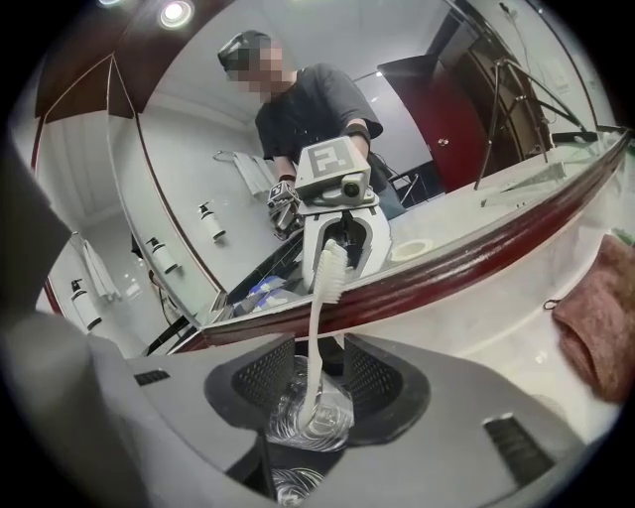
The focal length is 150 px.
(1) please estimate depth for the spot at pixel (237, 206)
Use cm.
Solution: 79.6
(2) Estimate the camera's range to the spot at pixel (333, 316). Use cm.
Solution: 11.5
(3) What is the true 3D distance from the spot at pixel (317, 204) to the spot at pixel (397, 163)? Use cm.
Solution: 219.6
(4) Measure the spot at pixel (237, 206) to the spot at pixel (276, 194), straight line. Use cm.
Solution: 50.3
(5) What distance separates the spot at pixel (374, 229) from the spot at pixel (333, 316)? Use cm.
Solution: 10.2
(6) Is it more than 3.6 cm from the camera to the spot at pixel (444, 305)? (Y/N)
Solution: Y.
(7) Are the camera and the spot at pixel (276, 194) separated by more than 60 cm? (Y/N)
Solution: N.
